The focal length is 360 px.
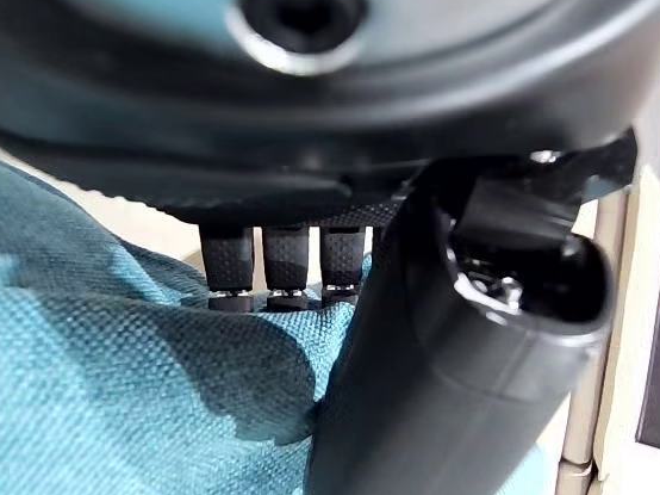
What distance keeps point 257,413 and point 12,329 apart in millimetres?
49

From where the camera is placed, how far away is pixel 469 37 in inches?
1.85

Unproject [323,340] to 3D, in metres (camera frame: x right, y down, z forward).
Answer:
(-0.002, 0.026, 0.100)

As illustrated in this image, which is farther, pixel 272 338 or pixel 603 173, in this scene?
pixel 272 338

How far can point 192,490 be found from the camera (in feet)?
0.25

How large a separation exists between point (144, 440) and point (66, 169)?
0.06 m

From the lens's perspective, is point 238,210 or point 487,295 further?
point 238,210

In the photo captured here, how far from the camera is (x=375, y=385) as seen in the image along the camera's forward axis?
65 millimetres

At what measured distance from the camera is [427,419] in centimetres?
5.9

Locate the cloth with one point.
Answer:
[111, 407]

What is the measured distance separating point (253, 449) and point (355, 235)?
7.7cm

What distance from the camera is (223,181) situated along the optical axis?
66 mm

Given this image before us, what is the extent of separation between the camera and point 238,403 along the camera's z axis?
0.257 ft

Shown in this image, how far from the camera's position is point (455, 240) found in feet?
0.20

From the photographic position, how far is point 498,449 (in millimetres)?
59

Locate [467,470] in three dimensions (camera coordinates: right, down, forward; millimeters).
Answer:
(24, 39, 62)
